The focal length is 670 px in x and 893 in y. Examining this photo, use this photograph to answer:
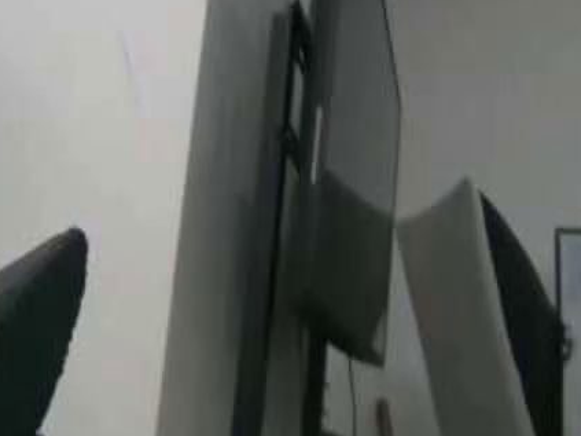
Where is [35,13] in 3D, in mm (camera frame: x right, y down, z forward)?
(-430, -259, 1123)

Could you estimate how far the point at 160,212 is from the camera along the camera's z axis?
1.008m

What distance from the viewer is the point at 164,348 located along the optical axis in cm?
97.5

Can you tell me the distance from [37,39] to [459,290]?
1.225 meters

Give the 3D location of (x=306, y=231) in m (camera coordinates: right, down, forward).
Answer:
(0.025, 0.014, 0.942)

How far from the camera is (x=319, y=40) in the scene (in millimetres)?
1011

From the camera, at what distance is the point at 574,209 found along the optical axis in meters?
2.994

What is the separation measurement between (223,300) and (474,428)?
3.524 feet

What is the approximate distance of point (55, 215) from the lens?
1.052 meters

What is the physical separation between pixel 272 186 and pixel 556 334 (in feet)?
4.109

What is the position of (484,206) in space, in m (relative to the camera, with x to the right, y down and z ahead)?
(0.516, -0.022, 1.765)

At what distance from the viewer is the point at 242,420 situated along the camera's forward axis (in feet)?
3.441

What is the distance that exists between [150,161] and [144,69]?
0.384 ft

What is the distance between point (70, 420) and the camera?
3.255 ft

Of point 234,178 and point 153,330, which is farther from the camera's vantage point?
point 234,178

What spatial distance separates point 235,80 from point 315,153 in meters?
0.290

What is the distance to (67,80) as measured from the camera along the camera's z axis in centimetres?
108.4

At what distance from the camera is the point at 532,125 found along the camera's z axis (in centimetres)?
310.0

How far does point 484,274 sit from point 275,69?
34.54 inches
